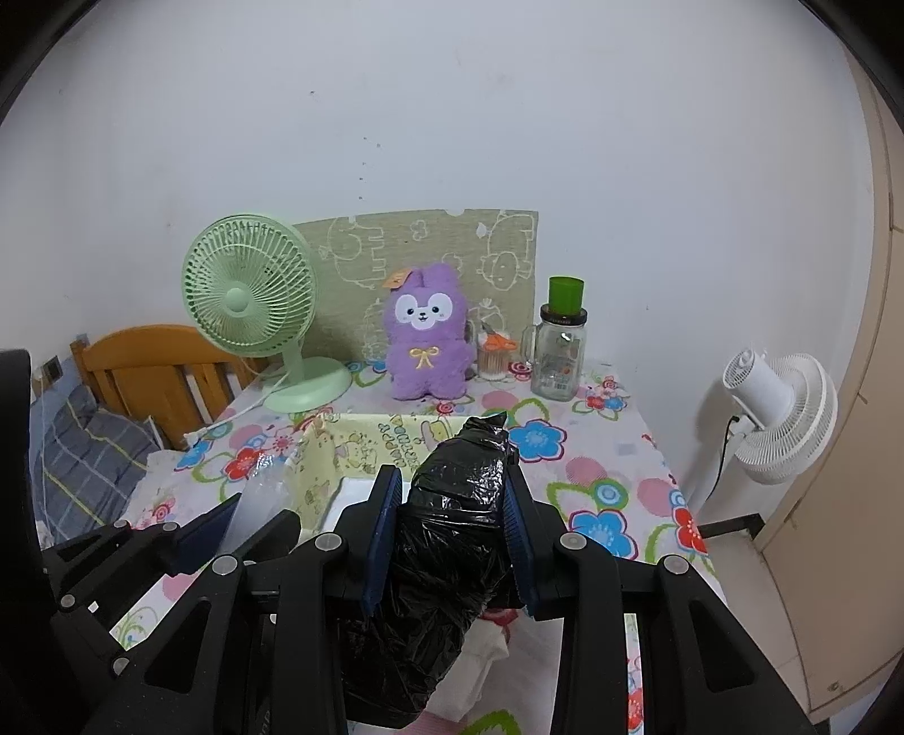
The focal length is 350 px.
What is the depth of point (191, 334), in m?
0.638
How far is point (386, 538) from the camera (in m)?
0.087
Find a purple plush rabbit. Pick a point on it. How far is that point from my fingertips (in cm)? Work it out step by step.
Where the fingertips would meet: at (452, 483), depth ≈ 12.9 cm
Purple plush rabbit: at (428, 358), depth ≈ 52.8 cm
Ahead = object depth - fingertip depth = 52.8 - 12.9 = 39.9 cm
Right of the fingertips ≈ -3.3 cm
Down from the fingertips ≈ -8.0 cm
Straight-line distance = sqrt(ahead^2 + right^2 + down^2) = sqrt(39.9^2 + (-3.3)^2 + (-8.0)^2) = 40.8 cm
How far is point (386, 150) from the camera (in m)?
0.483
